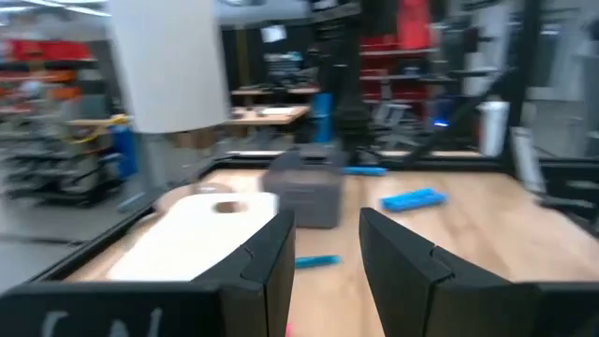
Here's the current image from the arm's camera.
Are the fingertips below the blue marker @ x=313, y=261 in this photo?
no
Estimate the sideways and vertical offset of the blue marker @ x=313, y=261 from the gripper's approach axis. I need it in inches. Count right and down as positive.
0.2, 7.8
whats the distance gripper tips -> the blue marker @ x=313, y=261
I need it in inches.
12.4
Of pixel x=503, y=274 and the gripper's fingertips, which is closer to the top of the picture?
the gripper's fingertips
